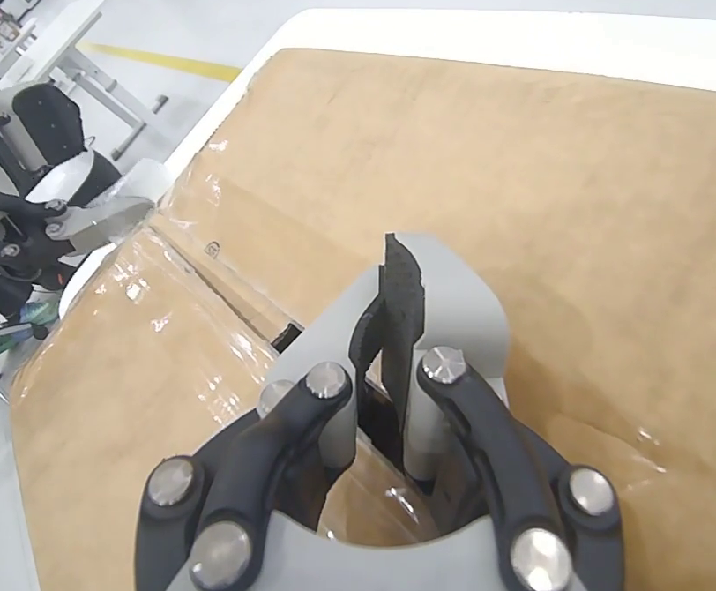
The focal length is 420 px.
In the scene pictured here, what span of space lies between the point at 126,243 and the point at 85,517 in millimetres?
132

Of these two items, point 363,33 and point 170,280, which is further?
point 363,33

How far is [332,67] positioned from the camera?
19.3 centimetres

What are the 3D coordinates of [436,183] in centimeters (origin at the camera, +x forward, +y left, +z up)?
(13.5, -2.4, 3.6)

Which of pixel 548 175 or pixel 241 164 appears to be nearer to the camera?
pixel 548 175

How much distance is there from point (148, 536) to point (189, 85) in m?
2.84

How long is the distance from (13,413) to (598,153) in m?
0.28

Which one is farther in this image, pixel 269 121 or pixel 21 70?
pixel 21 70

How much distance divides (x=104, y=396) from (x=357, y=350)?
0.14 m

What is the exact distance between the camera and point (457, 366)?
3.20 inches

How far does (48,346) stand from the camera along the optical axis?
0.23 m

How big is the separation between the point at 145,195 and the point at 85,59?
1.90 meters

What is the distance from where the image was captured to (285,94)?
0.678ft

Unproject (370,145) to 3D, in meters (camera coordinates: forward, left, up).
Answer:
(0.159, -0.003, 0.056)

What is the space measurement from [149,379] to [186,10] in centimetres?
390.2

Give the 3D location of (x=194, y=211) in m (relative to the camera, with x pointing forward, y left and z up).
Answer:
(0.209, 0.081, 0.040)

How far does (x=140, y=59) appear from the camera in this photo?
311.9 cm

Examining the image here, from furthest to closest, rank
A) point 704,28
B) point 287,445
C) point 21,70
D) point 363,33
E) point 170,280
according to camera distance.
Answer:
1. point 21,70
2. point 363,33
3. point 704,28
4. point 170,280
5. point 287,445

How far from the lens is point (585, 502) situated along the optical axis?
0.07 m

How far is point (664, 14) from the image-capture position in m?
0.99

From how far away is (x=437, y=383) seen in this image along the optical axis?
3.17 inches

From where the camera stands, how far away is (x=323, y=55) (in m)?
0.20

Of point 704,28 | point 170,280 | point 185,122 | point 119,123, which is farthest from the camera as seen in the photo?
point 119,123
